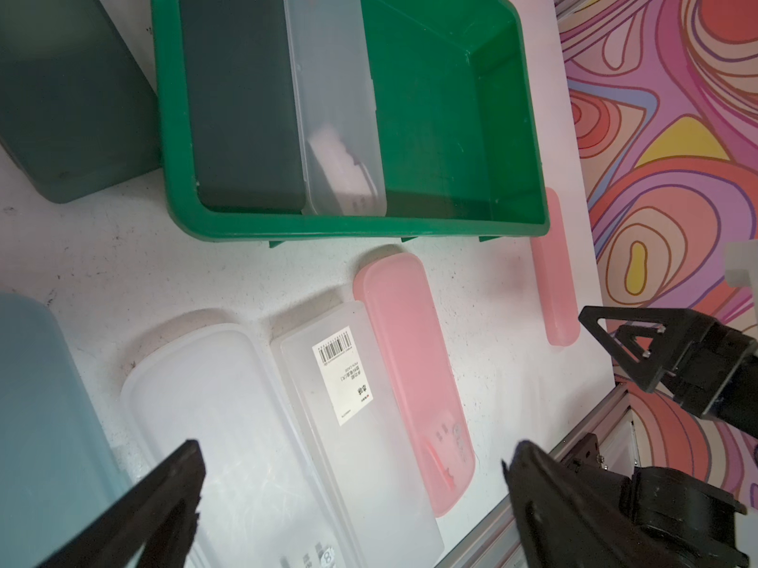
### Tell me whether the barcode label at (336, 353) has to head closer to the camera or farther from the camera to reach the green storage box at (459, 150).
Farther.

### right or left: where does the barcode label have to go to get to the green storage box at (459, 150)?
Right.

### Starting from the green storage box at (459, 150), which way in the image do you go to reach the pink pencil case at (390, 282): up or down?
Down.

### In the wrist camera's frame, what's the left/right, up/down and forward/back translation from the pink pencil case at (390, 282) to the barcode label at (336, 353)?
Left: 0.042 metres; down: 0.045 metres; back: 0.050 metres.

